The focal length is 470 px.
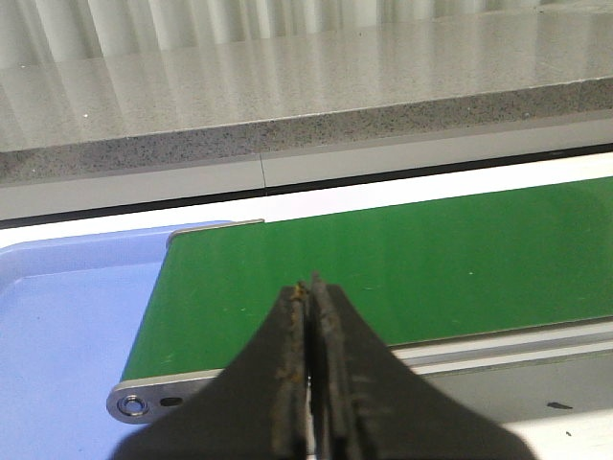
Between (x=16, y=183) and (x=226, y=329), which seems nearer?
(x=226, y=329)

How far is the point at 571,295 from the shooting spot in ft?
0.872

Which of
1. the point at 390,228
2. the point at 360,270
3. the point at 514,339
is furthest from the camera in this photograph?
the point at 390,228

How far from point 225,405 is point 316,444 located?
0.036 m

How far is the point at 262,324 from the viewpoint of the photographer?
0.316 feet

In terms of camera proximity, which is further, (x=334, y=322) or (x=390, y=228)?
(x=390, y=228)

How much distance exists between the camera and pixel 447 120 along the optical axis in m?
0.546

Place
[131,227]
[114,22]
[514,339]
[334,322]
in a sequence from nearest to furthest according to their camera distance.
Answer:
1. [334,322]
2. [514,339]
3. [131,227]
4. [114,22]

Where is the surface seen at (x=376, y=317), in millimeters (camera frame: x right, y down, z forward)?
(40, 62, 268)

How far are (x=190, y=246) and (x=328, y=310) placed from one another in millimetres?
272

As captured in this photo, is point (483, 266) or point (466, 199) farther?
point (466, 199)

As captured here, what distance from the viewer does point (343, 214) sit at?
1.225ft

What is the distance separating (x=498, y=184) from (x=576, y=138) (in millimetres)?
148

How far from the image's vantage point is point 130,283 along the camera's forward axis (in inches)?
17.12

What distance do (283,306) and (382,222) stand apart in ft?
0.849

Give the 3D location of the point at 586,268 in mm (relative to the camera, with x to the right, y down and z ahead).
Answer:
(168, 36, 284)

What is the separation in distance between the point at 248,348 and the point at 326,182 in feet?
1.630

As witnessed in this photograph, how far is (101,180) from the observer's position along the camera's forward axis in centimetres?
55.0

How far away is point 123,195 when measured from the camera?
1.846 feet

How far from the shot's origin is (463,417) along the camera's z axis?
64 millimetres

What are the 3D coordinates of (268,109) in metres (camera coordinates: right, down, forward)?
(-0.046, -0.118, 0.562)

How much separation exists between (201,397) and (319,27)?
108.1 centimetres

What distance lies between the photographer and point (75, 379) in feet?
1.122
